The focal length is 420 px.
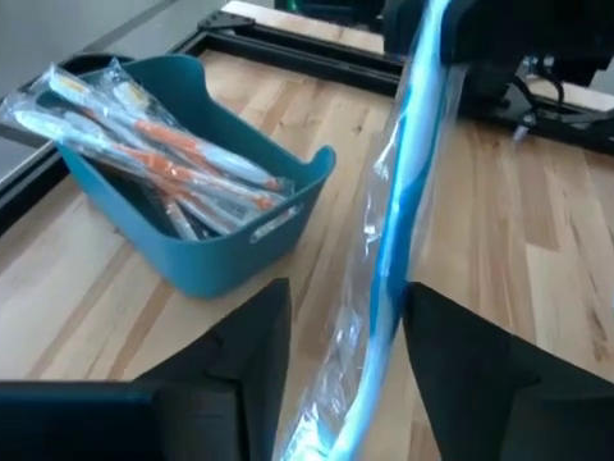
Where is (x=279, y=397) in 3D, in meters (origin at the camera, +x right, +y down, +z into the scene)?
(-0.006, 0.036, 0.088)

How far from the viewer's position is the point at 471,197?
1.362ft

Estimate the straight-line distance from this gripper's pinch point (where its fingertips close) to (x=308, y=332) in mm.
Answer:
187

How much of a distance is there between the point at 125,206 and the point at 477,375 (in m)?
0.228

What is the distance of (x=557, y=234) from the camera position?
39.3cm

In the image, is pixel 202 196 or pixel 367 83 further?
pixel 367 83

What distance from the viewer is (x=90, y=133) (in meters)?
0.270

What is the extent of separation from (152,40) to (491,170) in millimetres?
2436

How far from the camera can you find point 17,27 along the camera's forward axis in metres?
2.284

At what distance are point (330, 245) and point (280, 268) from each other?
0.050m

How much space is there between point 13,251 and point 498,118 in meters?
0.512

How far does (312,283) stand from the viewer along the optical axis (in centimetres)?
31.8

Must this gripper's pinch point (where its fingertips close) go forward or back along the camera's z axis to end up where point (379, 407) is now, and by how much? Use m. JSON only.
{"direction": "forward", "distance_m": 0.149}

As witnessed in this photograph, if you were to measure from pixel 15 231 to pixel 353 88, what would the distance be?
40.1 cm

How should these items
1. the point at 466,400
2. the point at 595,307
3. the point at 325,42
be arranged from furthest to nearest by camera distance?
the point at 325,42 > the point at 595,307 > the point at 466,400

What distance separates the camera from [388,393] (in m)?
0.266

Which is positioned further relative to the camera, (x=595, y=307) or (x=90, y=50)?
(x=90, y=50)

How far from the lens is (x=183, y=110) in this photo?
37.8 cm

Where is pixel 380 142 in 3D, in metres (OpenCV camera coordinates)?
(0.082, -0.097, 0.460)

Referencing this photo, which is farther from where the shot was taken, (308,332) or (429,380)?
(308,332)

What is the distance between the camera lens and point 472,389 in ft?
0.225

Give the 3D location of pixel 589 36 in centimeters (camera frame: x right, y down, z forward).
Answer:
(7.8, -5.4, 11.3)

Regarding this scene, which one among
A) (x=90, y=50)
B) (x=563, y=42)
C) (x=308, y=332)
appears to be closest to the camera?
(x=563, y=42)

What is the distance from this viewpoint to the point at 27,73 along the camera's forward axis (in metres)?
1.982

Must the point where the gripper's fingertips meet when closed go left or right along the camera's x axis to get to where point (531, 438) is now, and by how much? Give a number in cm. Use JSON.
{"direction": "right", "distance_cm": 1.9}

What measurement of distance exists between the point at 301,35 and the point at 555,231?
410 mm

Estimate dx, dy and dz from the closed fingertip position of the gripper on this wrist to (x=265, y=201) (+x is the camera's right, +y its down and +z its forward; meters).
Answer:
(-0.042, -0.041, 0.201)
